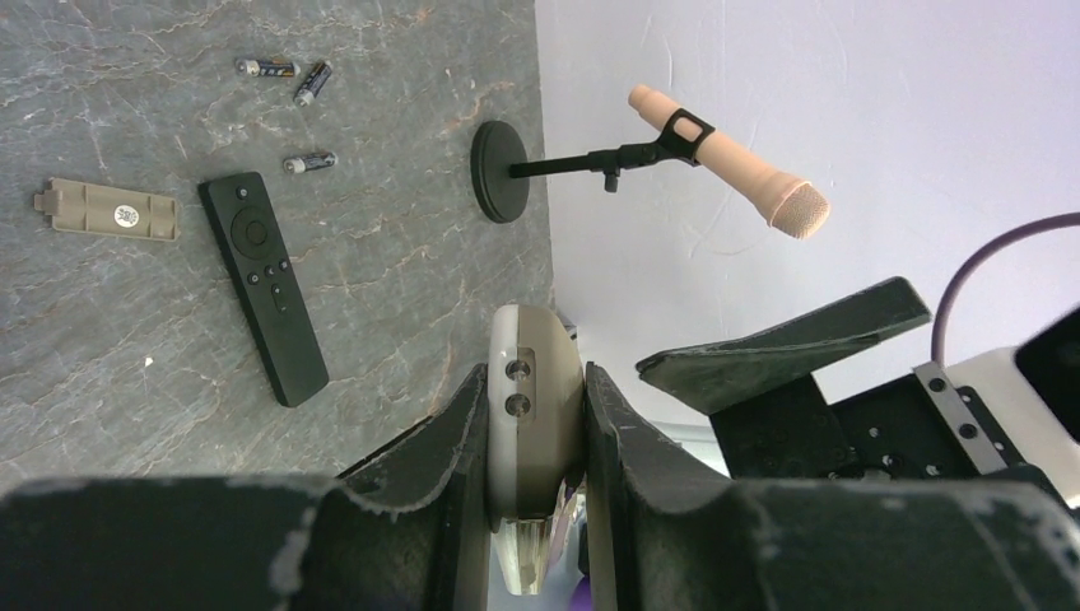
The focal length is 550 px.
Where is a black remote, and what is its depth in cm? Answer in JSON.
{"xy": [234, 196], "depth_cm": 32.0}
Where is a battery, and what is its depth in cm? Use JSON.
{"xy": [316, 79], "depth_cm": 37.8}
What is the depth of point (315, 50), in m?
0.39
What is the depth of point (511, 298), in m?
0.68
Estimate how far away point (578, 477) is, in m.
0.12
